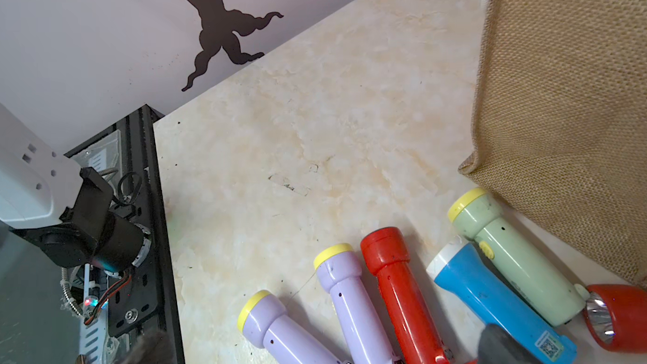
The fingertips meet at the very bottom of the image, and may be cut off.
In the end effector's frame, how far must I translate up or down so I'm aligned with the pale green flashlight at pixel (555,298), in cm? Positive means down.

+11.4

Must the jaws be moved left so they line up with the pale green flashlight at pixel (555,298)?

no

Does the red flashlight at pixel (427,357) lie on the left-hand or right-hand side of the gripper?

right

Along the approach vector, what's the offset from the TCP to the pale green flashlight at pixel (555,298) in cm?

12.3

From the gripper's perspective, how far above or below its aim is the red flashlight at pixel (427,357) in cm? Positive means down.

+15.8

